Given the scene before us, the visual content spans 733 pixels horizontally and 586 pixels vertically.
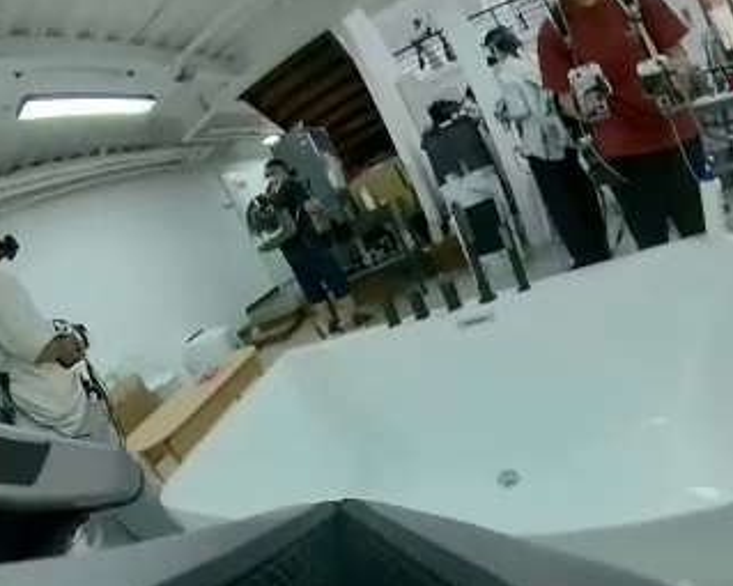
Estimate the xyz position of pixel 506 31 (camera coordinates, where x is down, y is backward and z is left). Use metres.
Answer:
(-1.560, -1.770, -0.833)

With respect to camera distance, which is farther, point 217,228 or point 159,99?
point 217,228

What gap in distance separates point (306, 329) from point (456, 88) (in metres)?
5.147

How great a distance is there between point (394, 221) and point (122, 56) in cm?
245.6

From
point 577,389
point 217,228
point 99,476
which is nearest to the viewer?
point 99,476

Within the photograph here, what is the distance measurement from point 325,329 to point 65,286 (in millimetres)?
2466

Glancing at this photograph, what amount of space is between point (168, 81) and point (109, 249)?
1.699 m

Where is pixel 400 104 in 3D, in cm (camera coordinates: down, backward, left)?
(-209.3, -367.1, -39.3)

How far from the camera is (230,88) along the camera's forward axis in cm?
319.3

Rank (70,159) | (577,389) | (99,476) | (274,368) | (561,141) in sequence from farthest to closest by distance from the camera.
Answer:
(70,159)
(561,141)
(274,368)
(577,389)
(99,476)

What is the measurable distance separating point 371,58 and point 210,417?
11.473 ft

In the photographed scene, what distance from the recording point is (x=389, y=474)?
33.28 inches

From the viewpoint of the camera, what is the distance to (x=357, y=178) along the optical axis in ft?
11.086

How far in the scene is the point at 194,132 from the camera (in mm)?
3527

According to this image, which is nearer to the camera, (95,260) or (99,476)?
(99,476)

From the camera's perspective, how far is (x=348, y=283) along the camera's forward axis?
9.572ft

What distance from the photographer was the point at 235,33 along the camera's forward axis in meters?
2.650

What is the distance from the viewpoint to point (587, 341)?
722 mm

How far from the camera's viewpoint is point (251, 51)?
2974 mm

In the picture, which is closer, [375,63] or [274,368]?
[274,368]

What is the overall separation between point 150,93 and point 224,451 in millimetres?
3373

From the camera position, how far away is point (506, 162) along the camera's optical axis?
2782 millimetres

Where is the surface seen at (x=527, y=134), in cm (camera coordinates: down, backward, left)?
(-92.8, -186.9, -92.8)
